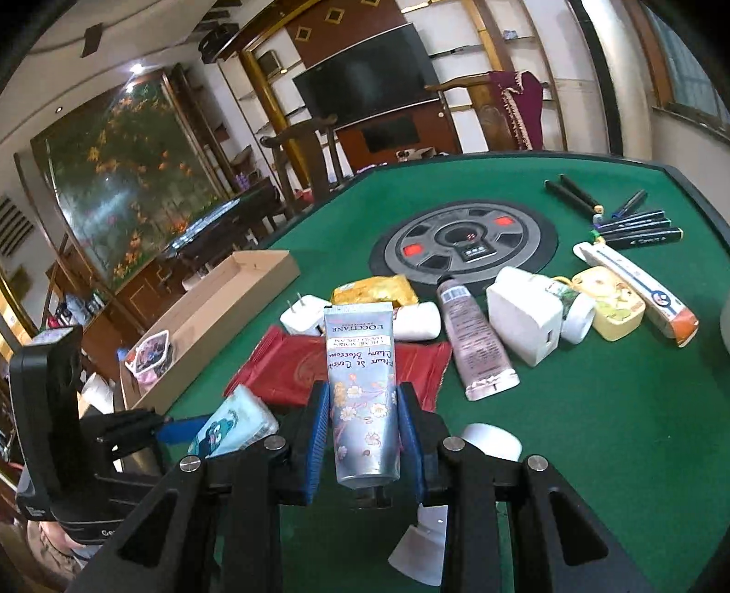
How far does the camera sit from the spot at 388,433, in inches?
3.9 inches

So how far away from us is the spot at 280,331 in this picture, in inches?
10.1 inches

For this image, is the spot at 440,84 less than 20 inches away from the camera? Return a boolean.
False

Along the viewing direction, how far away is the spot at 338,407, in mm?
108 millimeters

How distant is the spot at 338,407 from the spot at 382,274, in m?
0.222 meters

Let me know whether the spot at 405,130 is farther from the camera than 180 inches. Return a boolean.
False

